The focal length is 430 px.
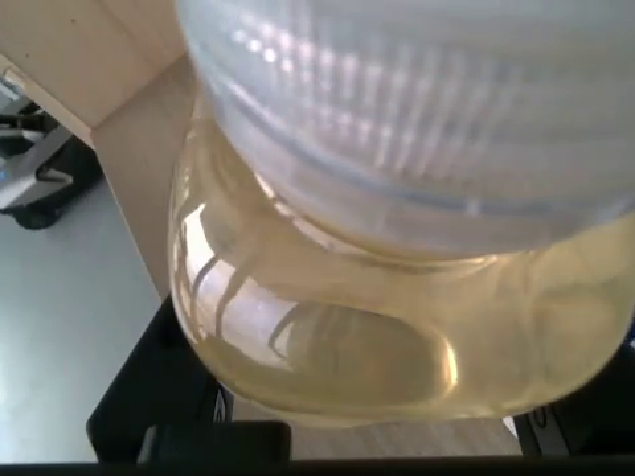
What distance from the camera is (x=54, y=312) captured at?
4.801 ft

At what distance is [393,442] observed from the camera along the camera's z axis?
0.856 ft

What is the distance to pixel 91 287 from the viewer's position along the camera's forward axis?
1.46m

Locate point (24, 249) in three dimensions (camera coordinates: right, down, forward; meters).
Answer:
(-1.144, 0.044, 1.677)

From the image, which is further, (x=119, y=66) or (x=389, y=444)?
(x=119, y=66)

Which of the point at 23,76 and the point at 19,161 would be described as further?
the point at 19,161

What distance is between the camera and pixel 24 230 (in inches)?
67.93

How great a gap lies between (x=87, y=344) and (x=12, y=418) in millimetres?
306

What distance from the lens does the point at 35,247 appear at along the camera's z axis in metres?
1.66

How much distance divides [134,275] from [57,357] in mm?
345

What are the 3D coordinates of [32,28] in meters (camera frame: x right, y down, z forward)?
(-0.309, -0.227, 0.464)

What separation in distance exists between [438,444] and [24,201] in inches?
67.79

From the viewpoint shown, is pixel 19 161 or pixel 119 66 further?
pixel 19 161

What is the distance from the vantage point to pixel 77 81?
0.52m

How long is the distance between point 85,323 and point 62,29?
1153 mm

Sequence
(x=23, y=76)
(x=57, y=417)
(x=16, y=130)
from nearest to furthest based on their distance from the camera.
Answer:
(x=23, y=76) < (x=57, y=417) < (x=16, y=130)

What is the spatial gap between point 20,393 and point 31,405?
0.07 meters

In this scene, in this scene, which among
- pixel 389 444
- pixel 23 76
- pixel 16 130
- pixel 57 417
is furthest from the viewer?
pixel 16 130

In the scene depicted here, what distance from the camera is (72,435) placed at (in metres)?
1.22

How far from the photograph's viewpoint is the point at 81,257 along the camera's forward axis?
5.093 feet

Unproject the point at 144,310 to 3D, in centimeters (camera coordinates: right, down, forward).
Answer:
(-53.6, 22.3, 134.0)

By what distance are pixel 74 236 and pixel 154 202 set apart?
4.582ft

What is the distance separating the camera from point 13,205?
60.14 inches
